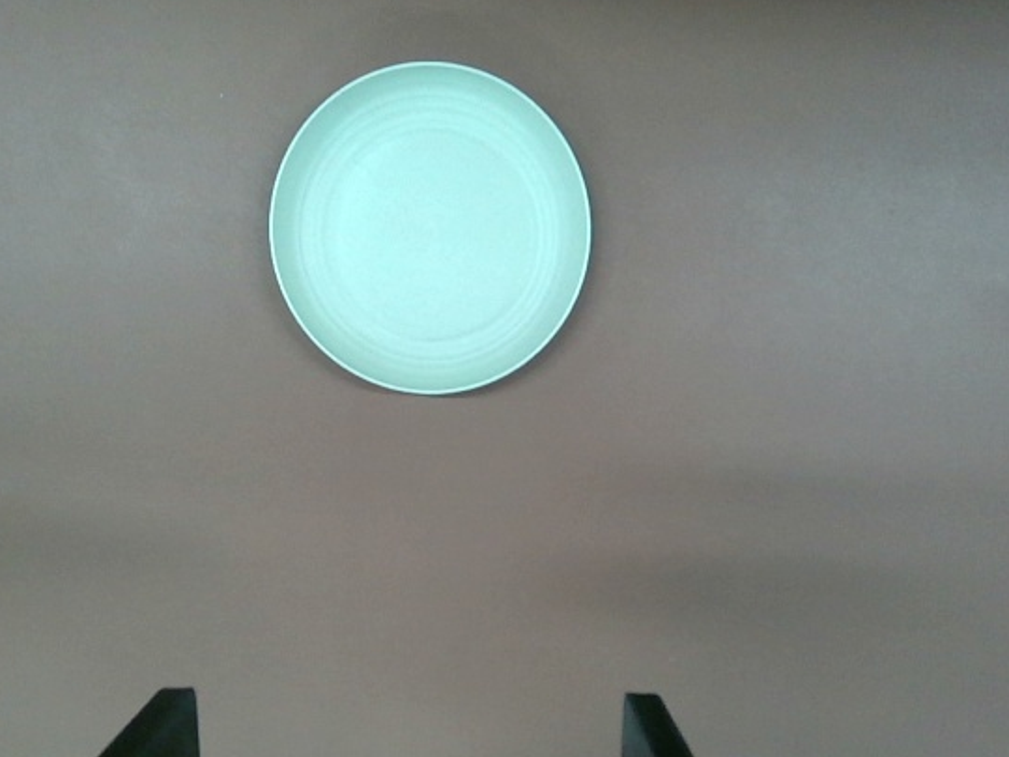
1. Do you know how wide the green plate near (432, 227) is?
[a] 106.5cm
[b] 22.9cm
[c] 49.4cm
[d] 229.4cm
[b]
2. What is the distance between the camera and the green plate near (432, 227)?
[a] 53.0cm
[b] 30.8cm
[a]
